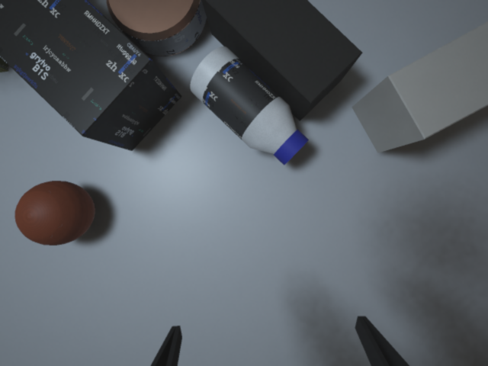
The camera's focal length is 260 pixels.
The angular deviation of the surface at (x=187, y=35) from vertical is 0°.
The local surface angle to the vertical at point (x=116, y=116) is 0°.
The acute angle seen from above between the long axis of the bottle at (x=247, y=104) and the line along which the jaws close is 46°.
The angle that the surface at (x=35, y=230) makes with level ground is 26°.
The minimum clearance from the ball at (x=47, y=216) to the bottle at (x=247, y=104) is 0.131 metres.
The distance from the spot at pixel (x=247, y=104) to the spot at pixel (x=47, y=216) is 0.179 metres.
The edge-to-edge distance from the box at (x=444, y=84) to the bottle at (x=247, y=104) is 0.057 metres.
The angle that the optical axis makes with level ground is 87°.
